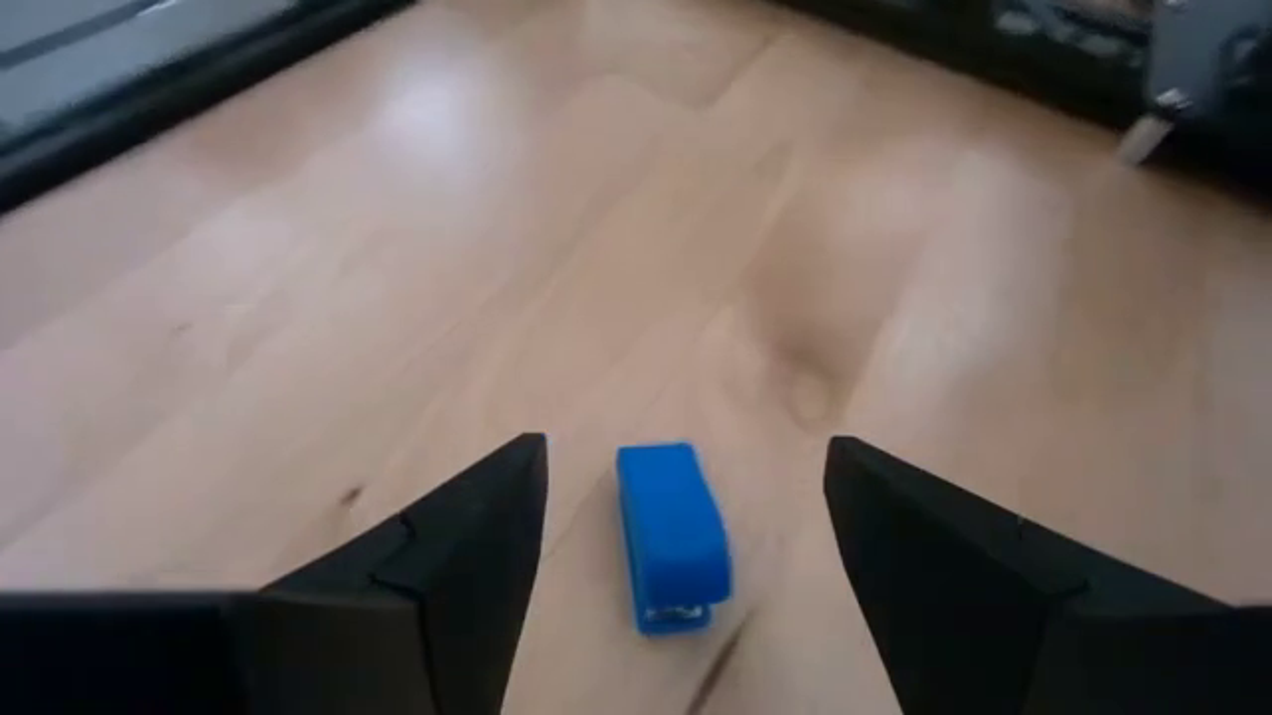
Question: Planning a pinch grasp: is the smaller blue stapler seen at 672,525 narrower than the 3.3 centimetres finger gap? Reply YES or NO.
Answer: YES

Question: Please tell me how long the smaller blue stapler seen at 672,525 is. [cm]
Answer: 3.8

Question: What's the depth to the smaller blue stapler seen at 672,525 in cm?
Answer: 12.7

